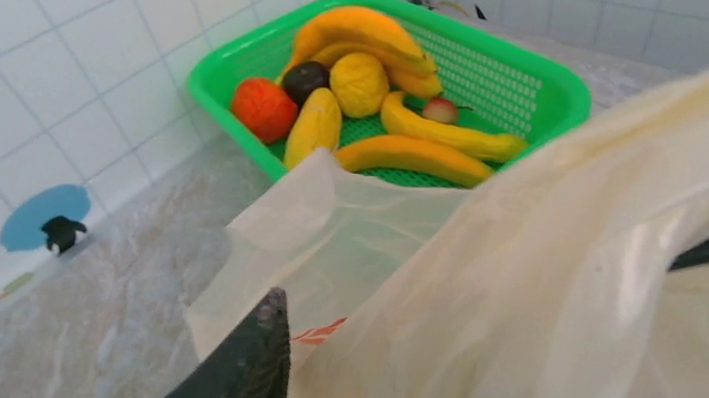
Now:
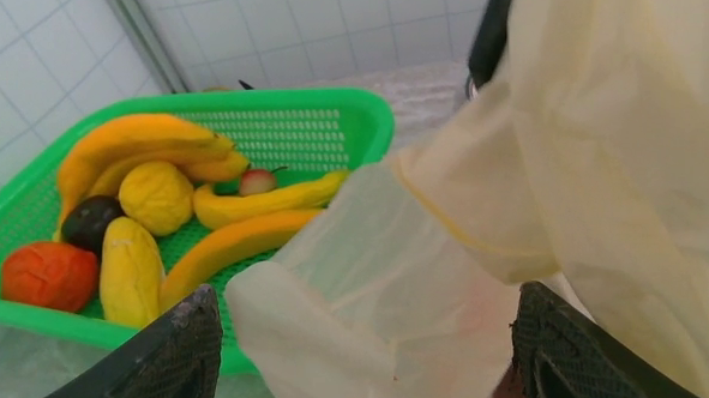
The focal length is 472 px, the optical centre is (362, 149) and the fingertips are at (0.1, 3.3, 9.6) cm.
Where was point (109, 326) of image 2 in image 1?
[282, 167]
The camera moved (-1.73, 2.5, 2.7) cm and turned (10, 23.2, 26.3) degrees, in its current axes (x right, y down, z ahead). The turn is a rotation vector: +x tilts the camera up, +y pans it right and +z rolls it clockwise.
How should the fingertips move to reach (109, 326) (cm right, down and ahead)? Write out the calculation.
In image 1: (282, 167)
Lens distortion: small, but the parallax is too slight for a reliable depth
Estimated depth ≈ 29.5 cm
Right of the camera ≈ -16.0 cm
Down from the camera ≈ 11.2 cm
From the fingertips = (right, down, depth) - fingertips = (-16.0, 11.2, 29.5) - (0.1, 3.3, 9.6) = (-16.1, 7.9, 19.9) cm
Is that point where the fingertips would close? no
